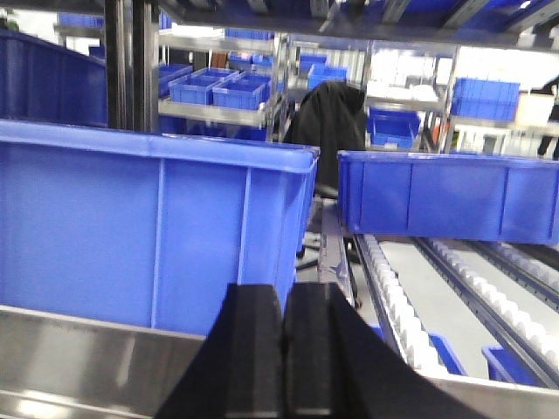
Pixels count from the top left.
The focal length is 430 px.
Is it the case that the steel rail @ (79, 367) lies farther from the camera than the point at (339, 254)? no
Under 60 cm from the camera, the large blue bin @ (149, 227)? yes
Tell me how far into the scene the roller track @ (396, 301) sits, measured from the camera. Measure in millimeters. 539 mm
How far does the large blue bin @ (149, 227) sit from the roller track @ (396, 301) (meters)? 0.335 m
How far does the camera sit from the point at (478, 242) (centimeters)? 94.0 cm
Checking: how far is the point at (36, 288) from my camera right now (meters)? 0.359 m
